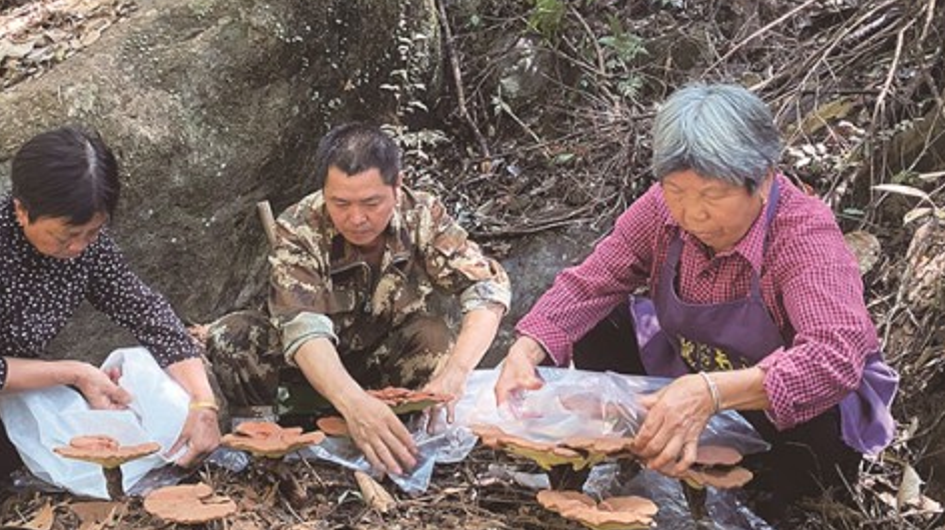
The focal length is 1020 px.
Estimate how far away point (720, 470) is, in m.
2.609
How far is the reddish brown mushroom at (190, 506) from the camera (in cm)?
252.9
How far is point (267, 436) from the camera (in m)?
2.828
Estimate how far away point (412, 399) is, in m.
3.013
